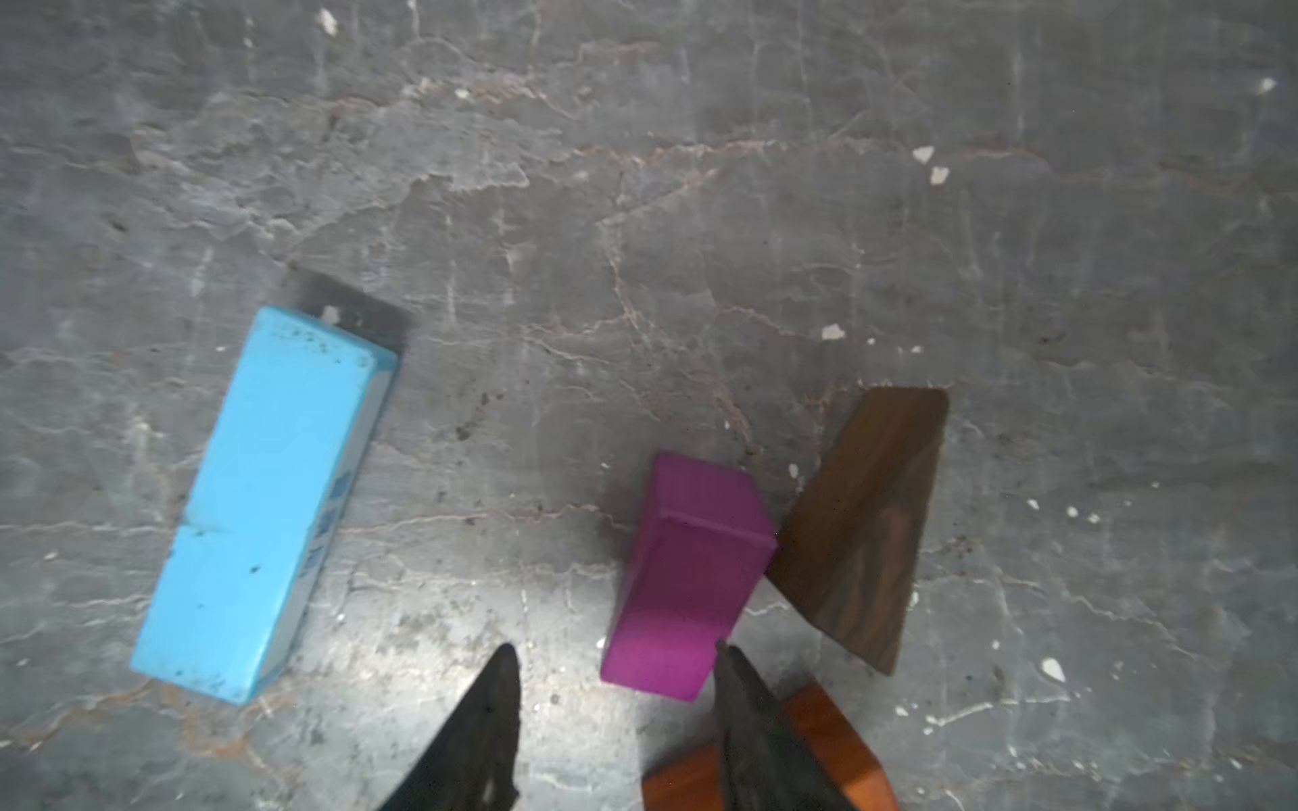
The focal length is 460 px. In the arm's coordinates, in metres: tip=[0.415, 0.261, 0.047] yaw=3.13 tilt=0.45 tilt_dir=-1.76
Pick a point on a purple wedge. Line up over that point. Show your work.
Purple wedge: at (687, 569)
Spot straight below the gripper: (623, 626)
Offset right in the picture ≈ 0.015 m
Offset up in the picture ≈ 0.015 m
Picture right, in the arm's axes = (cos(yaw), sin(yaw)) = (cos(3.13), sin(3.13)) = (-1.000, 0.012)
Picture up, in the arm's axes = (-sin(yaw), cos(yaw)) = (-0.012, -1.000)
Move = offset right · picture right + offset up · picture up = 0.015 · (-1.000, 0.012) + 0.015 · (-0.012, -1.000) = (-0.015, -0.015) m
Target = tip + move = (0.415, 0.261) + (-0.015, -0.015) = (0.400, 0.246) m
Distance to move = √((-0.015)² + (-0.015)²) = 0.021 m
Lined up before the move (within 0.02 m)? 0.021 ≥ 0.02, so no
